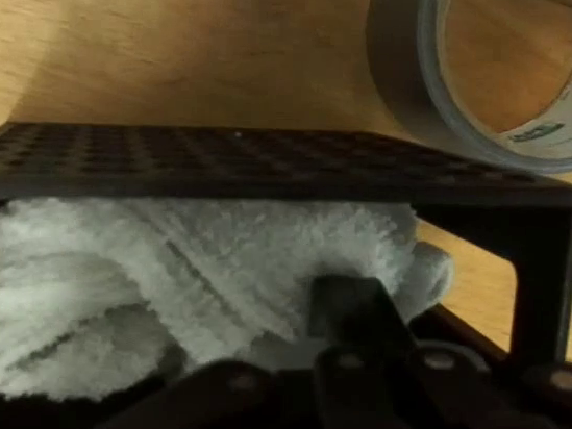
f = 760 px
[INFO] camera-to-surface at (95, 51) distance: 10.3in
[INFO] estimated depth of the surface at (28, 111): 10.2in
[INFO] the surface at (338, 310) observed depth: 6.0in
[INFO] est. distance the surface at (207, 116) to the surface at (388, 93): 2.5in
